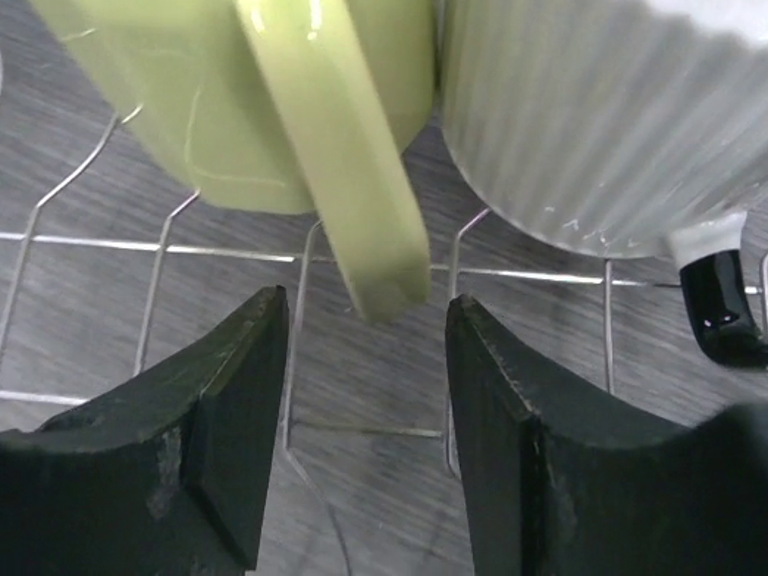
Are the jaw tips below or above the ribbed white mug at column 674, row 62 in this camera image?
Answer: Below
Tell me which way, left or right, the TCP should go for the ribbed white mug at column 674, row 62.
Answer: Right
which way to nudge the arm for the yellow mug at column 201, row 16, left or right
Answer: Left
